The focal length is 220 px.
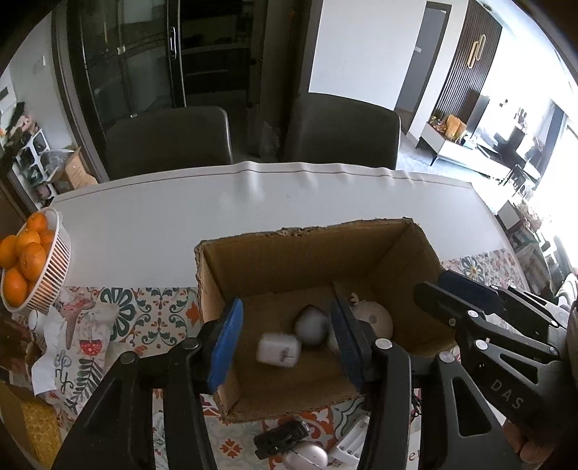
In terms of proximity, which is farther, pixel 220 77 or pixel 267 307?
pixel 220 77

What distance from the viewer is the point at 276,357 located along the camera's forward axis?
23.2 cm

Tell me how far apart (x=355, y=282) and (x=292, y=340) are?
13.8 cm

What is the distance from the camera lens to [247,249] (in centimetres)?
19.6

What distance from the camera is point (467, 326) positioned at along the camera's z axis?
7.7 cm

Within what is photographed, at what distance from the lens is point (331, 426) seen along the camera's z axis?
0.720 ft

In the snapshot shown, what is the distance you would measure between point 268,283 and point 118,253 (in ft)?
0.97

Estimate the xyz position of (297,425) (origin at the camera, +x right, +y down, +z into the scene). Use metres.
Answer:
(0.013, 0.217, 0.204)

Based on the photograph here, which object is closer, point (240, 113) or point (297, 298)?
point (297, 298)

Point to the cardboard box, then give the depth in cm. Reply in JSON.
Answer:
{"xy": [289, 253], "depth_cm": 21.8}

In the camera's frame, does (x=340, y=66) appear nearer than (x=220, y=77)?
Yes

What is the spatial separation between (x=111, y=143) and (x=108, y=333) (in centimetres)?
48.3

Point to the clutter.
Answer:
(289, 445)

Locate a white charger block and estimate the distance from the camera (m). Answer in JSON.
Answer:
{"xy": [278, 351], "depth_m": 0.233}

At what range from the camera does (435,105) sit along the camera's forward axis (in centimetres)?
172.0

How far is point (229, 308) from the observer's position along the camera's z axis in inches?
4.10

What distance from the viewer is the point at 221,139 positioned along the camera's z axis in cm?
46.8

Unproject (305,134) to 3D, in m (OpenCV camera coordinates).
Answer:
(0.056, -0.336, 0.612)

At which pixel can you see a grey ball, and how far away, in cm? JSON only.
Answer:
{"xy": [311, 325], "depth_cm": 26.8}

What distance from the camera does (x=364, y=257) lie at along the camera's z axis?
0.893 feet

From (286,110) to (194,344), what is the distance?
1555mm
